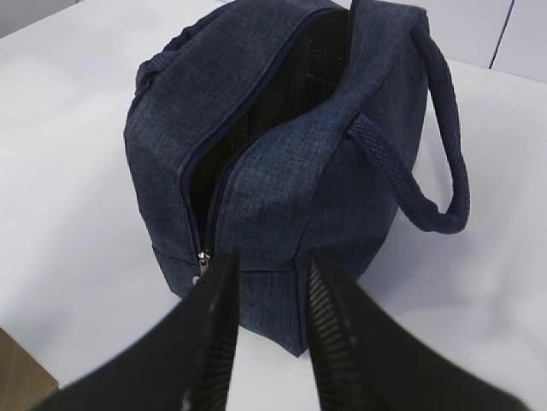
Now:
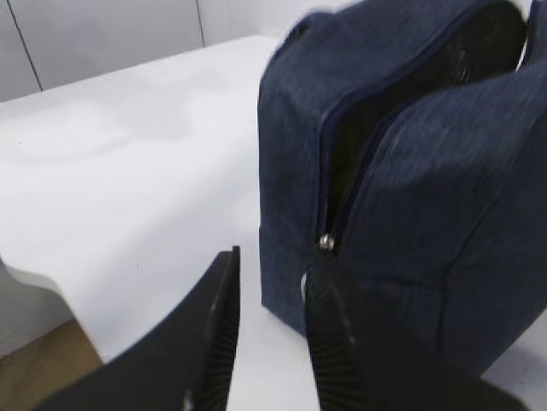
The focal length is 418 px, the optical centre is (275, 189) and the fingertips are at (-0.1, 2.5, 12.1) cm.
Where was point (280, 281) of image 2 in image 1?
[178, 280]
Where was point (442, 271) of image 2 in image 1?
[289, 261]
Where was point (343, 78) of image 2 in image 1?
[191, 129]
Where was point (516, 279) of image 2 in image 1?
[345, 251]
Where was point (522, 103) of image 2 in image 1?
[315, 152]
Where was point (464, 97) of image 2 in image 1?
[280, 144]
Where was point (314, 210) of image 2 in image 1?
[190, 236]
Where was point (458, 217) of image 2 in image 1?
[288, 233]
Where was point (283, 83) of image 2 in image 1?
[142, 140]
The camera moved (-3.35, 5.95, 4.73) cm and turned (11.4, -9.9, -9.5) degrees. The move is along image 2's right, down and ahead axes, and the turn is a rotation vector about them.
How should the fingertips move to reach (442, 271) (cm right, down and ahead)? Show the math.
In image 1: (289, 261)
Lens distortion: small
Corrected for the turn = (289, 261) rotated by (-11.4, 9.9, 9.5) degrees = (345, 361)
Disparity in x = 345 - 442 = -97 px
Pixels from centre = 345 - 275 = 70 px
Depth = (focal length * move right - pixels from centre * move ahead) / disparity = (418 * (-3.35) - 70 * 4.73) / (-97) = (-1400.3 - 331.1) / (-97) = -1731.4 / (-97) = 17.8 cm
Right of the camera = (x - centre x) * depth / focal length = (442 - 275) * 17.8 / 418 = 7.1 cm
Down from the camera = (y - centre y) * depth / focal length = (271 - 189) * 17.8 / 418 = 3.5 cm
From the fingertips = (right, down, depth) - fingertips = (7.1, 3.5, 17.8) - (-0.1, 2.5, 12.1) = (7.2, 1.0, 5.7) cm
Would the fingertips close on that exact spot? no
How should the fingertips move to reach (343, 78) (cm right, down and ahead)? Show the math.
In image 1: (191, 129)
Lens distortion: small
Corrected for the turn = (191, 129) rotated by (-11.4, 9.9, 9.5) degrees = (269, 206)
Disparity in y = 206 - 78 = 128 px
Pixels from centre = 206 - 189 = 17 px
Depth = (focal length * move down - pixels from centre * move ahead) / disparity = (418 * 5.95 - 17 * 4.73) / 128 = (2487.1 - 80.41) / 128 = 2406.69 / 128 = 18.8 cm
Right of the camera = (x - centre x) * depth / focal length = (343 - 275) * 18.8 / 418 = 3.1 cm
Down from the camera = (y - centre y) * depth / focal length = (78 - 189) * 18.8 / 418 = -5.0 cm
From the fingertips = (right, down, depth) - fingertips = (3.1, -5.0, 18.8) - (-0.1, 2.5, 12.1) = (3.2, -7.5, 6.7) cm
Would the fingertips close on that exact spot? no
